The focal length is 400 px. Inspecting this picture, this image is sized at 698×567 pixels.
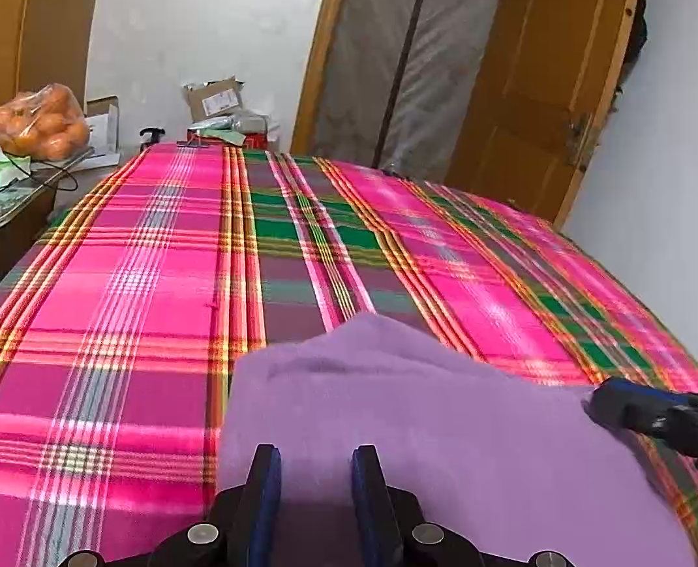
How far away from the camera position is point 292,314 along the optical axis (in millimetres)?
250

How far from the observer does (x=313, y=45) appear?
1466mm

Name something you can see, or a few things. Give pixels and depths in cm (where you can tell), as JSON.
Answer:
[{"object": "purple garment", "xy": [421, 427]}, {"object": "wooden door", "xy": [532, 68], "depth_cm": 132.0}]

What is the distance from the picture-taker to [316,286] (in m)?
0.29

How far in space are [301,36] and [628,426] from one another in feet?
5.67

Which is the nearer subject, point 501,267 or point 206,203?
point 206,203

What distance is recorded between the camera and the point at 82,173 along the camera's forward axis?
130.0 cm

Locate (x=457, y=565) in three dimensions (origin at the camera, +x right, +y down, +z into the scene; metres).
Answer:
(0.022, 0.052, 0.060)

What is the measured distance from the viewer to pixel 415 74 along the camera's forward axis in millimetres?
1840

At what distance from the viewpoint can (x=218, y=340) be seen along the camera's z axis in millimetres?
210

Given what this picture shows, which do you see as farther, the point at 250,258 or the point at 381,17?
the point at 381,17

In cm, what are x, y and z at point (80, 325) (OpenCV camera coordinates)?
(-15.2, 1.8, 19.2)

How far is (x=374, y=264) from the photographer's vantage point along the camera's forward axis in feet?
1.12

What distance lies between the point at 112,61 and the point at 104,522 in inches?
72.92

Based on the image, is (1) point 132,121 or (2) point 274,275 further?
(1) point 132,121

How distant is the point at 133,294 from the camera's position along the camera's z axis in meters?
0.23

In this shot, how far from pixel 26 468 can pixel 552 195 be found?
1368 mm

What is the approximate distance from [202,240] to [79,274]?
105 mm
